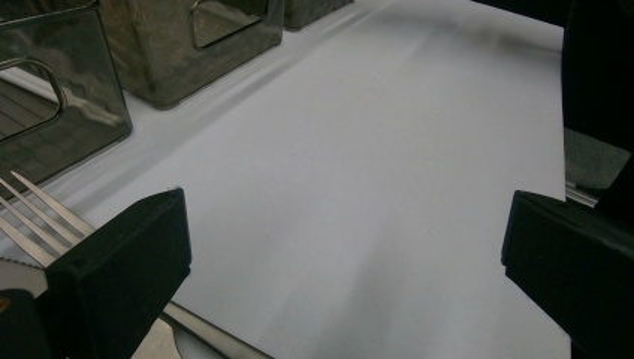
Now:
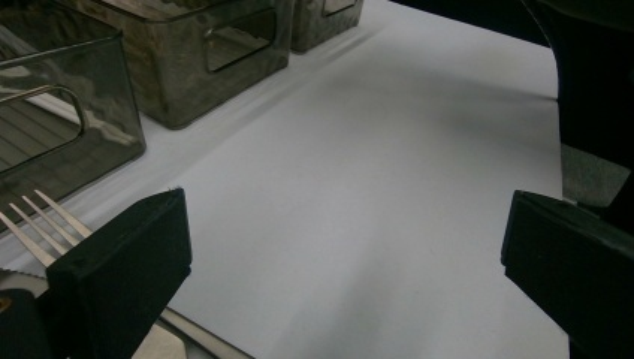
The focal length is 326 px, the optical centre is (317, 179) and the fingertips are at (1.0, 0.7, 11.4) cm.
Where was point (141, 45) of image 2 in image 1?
[121, 17]
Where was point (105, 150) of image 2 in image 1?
[88, 130]
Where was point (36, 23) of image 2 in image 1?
out of view
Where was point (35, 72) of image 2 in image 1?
[3, 43]
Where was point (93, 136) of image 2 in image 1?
[73, 115]
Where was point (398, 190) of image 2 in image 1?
[398, 172]
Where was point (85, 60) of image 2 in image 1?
[60, 32]
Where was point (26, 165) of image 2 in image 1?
[1, 144]
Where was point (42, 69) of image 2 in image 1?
[12, 40]
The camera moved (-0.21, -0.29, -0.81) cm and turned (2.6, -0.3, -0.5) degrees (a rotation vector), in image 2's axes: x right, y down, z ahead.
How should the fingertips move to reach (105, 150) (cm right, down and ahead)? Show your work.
In image 1: (88, 130)
Lens distortion: small
With the camera's turn undone = (88, 130) rotated by (-2.6, 0.3, 0.5) degrees = (92, 143)
Disparity in x = 92 - 105 = -13 px
Pixels from centre = 92 - 317 = -225 px
Depth = (focal length * move right - pixels from centre * move ahead) / disparity = (326 * (-0.21) - (-225) * (-0.81)) / (-13) = (-68.46 - 182.25) / (-13) = -250.71 / (-13) = 19.3 cm
Right of the camera = (x - centre x) * depth / focal length = (105 - 317) * 19.3 / 326 = -12.6 cm
Down from the camera = (y - centre y) * depth / focal length = (150 - 179) * 19.3 / 326 = -1.7 cm
Offset = (right, down, depth) - fingertips = (-12.6, -1.7, 19.3) - (1.0, 0.7, 11.4) = (-13.6, -2.4, 7.9) cm
Would the fingertips close on that exact spot? no
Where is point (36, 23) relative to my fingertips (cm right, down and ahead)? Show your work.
In image 1: out of view, so can't triangulate
Depth ~ 22.1 cm
Right of the camera ~ -19.2 cm
Down from the camera ~ -10.7 cm
Offset = (right, down, depth) - fingertips = (-19.2, -10.7, 22.1) - (1.0, 0.7, 11.4) = (-20.2, -11.4, 10.7) cm
Would the fingertips close on that exact spot? no
